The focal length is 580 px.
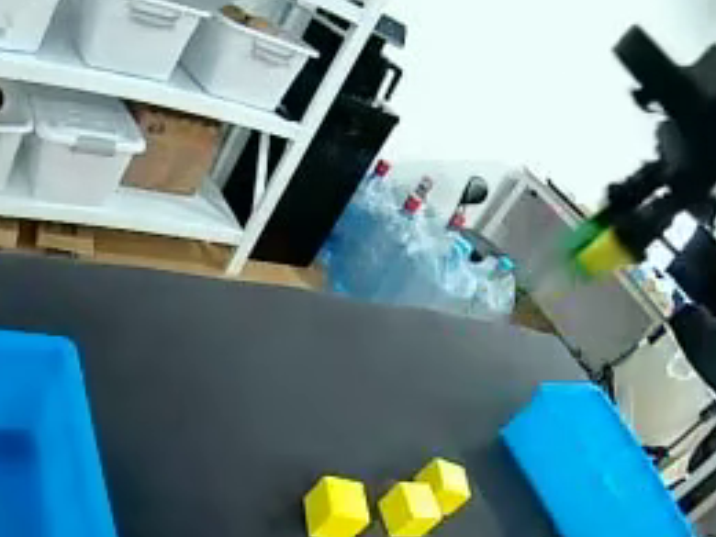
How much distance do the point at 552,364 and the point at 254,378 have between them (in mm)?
569

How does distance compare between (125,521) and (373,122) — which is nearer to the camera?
(125,521)

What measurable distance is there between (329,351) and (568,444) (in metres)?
0.25

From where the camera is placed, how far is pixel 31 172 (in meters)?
1.37

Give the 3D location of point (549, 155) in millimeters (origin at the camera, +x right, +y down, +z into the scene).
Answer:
(985, -595, 2814)

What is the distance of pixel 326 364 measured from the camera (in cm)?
50.0

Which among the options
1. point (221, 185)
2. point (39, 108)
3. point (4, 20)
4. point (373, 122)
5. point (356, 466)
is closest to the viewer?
point (356, 466)

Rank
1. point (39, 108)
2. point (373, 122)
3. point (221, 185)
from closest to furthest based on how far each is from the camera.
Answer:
point (39, 108)
point (373, 122)
point (221, 185)

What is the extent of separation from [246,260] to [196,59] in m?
0.73

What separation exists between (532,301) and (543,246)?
30.0 cm

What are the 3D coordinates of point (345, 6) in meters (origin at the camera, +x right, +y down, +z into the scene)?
(0.006, -0.718, 1.485)

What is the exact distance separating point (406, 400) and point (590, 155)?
2.79m

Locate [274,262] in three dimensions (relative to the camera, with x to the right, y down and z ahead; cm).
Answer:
(-29.8, -2.0, 206.9)

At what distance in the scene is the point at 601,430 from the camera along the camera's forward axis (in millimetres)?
645

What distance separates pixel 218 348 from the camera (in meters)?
0.43

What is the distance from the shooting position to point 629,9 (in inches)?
96.40

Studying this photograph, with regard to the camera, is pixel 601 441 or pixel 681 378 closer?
pixel 601 441

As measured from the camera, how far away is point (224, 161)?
199.1 centimetres

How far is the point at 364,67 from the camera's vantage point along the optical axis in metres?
1.87

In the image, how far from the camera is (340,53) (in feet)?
5.23

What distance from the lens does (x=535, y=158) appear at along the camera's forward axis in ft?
9.14

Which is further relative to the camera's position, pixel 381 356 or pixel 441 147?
pixel 441 147

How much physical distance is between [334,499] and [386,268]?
5.421 ft
